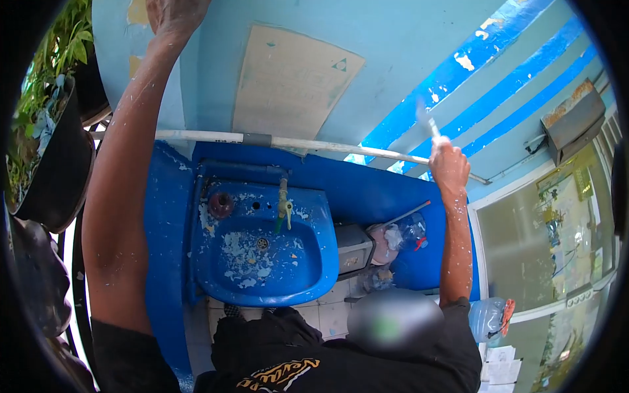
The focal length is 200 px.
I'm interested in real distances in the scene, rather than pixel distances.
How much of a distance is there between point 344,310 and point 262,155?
1532 mm

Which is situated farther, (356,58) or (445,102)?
(445,102)

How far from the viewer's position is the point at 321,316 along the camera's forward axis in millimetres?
1490

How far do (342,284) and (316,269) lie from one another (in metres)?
1.000

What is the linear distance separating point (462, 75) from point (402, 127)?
9.66 inches

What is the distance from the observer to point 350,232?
1139 mm

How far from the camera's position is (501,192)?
818 mm

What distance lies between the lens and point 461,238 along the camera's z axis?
30.2cm

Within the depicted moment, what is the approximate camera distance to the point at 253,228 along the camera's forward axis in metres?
0.831

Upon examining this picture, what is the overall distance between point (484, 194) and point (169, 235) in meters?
1.470

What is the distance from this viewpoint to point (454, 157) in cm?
32.0

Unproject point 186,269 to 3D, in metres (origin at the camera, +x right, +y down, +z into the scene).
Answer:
(-0.341, 0.197, 0.437)

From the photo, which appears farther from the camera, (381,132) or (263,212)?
(263,212)

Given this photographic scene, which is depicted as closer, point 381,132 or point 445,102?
point 445,102

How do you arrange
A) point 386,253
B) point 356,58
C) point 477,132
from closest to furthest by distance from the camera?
point 356,58
point 477,132
point 386,253

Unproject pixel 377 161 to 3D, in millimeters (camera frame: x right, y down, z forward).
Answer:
(227, -125, 703)

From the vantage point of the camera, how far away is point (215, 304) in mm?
1188

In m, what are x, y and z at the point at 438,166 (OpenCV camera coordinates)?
(0.239, -0.056, 0.335)

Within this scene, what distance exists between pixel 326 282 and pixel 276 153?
0.513 metres

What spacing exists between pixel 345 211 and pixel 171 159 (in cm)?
111.7

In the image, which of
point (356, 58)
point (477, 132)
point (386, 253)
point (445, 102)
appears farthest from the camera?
point (386, 253)

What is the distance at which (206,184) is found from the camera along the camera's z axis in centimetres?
67.3

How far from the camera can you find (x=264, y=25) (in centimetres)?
23.4
